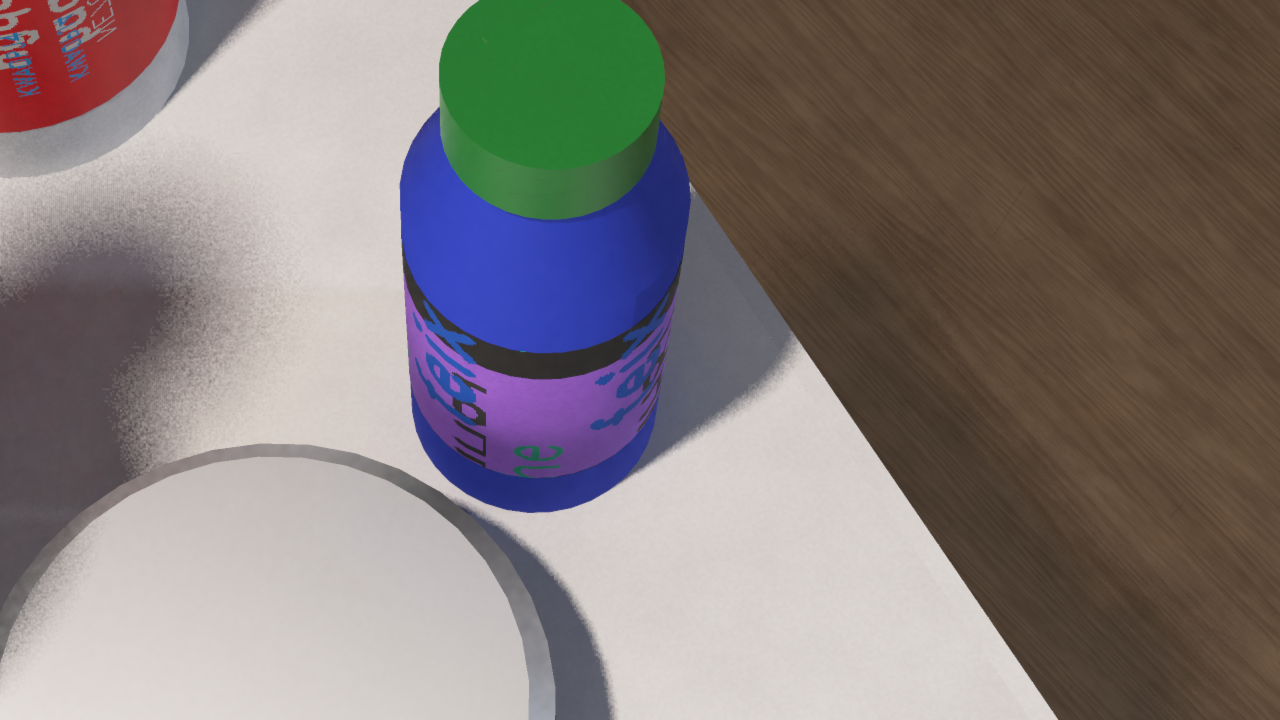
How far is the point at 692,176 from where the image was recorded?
76.71 inches

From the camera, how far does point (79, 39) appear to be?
0.377 meters

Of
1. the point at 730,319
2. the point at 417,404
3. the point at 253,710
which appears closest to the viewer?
the point at 253,710

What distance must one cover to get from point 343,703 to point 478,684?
0.78 inches

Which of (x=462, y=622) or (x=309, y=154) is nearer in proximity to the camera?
(x=462, y=622)

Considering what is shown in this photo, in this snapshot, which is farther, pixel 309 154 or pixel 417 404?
pixel 309 154

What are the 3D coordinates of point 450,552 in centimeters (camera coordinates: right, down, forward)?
(-2.8, 2.9, 34.1)

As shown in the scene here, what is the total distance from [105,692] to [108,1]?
11.7 cm

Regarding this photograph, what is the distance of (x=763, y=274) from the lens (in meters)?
1.910

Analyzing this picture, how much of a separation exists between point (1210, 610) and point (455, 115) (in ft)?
5.230

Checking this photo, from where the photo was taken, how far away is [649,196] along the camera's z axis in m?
0.316

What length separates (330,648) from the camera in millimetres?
333

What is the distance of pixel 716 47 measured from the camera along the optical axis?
2.009 meters

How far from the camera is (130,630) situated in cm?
33.2

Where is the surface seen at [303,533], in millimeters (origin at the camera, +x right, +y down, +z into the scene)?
(-50, 26, 341)

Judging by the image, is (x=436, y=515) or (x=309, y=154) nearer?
(x=436, y=515)

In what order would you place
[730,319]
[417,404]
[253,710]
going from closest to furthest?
[253,710]
[417,404]
[730,319]

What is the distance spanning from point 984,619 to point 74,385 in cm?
15.9

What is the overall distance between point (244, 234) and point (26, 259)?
0.124 feet

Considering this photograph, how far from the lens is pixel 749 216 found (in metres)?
1.934

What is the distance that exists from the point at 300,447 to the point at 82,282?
0.228 ft

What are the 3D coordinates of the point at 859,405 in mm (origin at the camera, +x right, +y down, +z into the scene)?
(180, 37, 1862)

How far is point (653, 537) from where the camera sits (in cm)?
38.2
